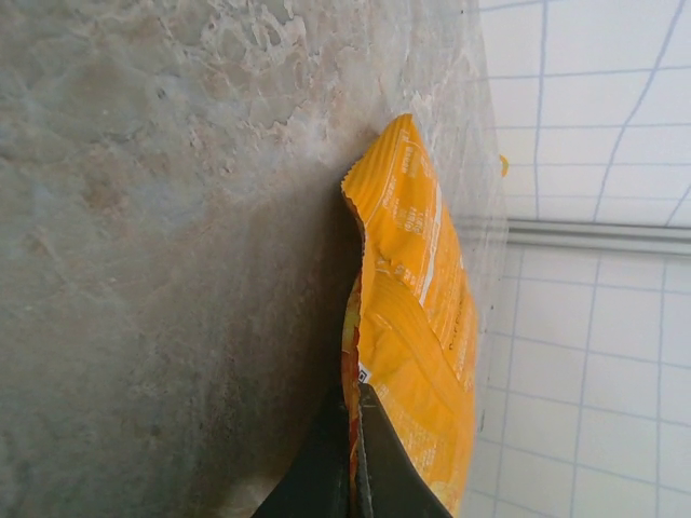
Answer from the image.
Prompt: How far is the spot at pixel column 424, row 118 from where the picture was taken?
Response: roughly 7.1 in

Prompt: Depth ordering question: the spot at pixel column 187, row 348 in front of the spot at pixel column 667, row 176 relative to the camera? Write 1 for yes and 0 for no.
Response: 1

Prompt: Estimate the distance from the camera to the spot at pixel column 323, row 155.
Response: roughly 4.2 in

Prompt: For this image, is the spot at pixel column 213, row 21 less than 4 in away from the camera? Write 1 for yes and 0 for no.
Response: 1

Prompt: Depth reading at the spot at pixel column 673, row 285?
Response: roughly 21.4 in

